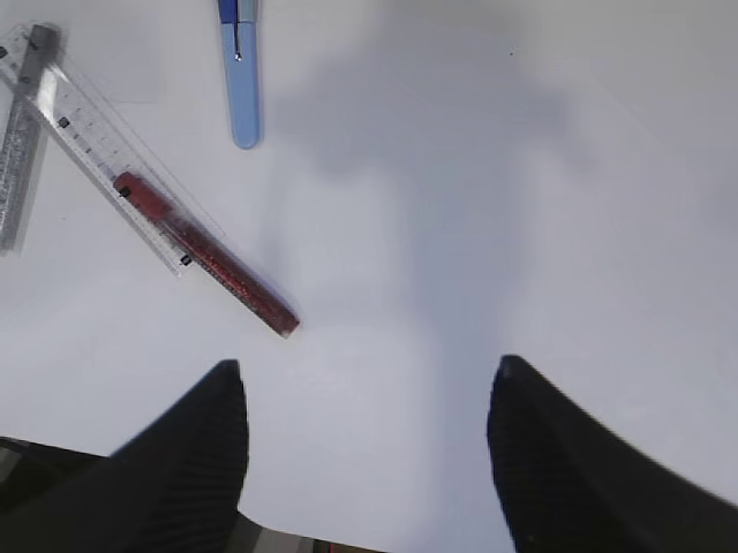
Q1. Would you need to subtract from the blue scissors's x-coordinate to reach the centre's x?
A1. no

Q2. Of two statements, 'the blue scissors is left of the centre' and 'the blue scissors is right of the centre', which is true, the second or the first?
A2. the first

